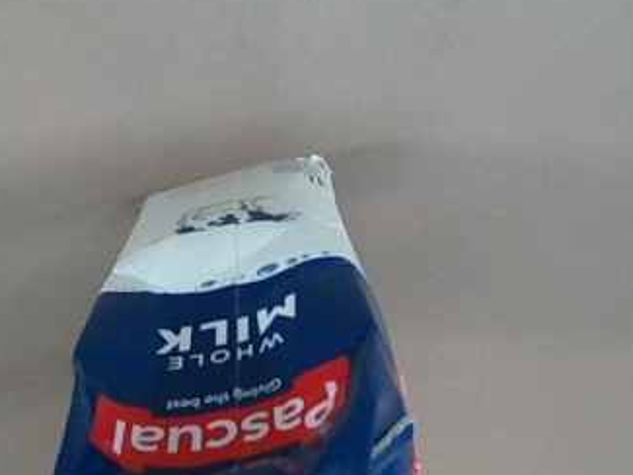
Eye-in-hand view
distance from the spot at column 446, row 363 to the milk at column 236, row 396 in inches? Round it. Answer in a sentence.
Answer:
The spot at column 446, row 363 and the milk at column 236, row 396 sit about 9 inches from each other.
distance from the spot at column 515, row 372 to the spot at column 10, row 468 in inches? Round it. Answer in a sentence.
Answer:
The spot at column 515, row 372 and the spot at column 10, row 468 sit about 10 inches from each other.
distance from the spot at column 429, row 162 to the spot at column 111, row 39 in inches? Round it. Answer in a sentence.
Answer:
The spot at column 429, row 162 and the spot at column 111, row 39 sit about 6 inches from each other.
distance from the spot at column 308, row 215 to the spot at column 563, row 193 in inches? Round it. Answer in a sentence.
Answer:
The spot at column 308, row 215 and the spot at column 563, row 193 sit about 6 inches from each other.
